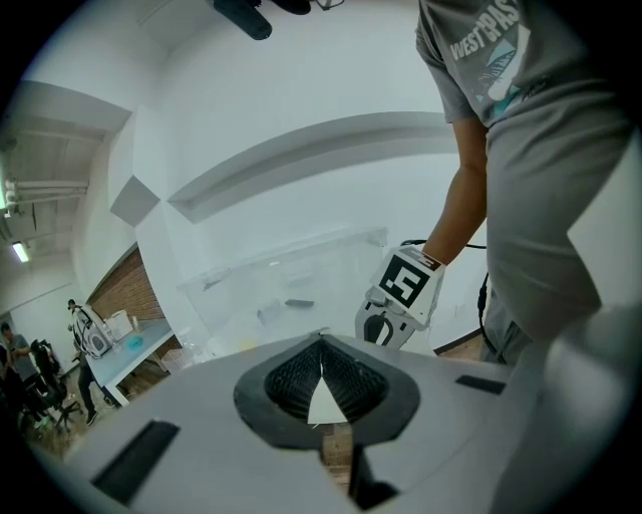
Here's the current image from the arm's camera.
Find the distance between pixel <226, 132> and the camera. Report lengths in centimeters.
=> Pixel <226, 132> sits 43.9cm from the camera.
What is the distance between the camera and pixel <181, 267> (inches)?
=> From the lens, pixel <181, 267> is about 23.8in away.
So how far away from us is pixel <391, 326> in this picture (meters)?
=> Seen from the camera, pixel <391, 326> lies at a depth of 0.212m.
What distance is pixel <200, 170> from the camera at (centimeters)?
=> The depth of pixel <200, 170> is 49.2cm.
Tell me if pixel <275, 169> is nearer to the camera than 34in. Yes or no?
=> Yes
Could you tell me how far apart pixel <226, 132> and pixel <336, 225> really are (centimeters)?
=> The direct distance between pixel <226, 132> and pixel <336, 225> works out to 61.6cm.
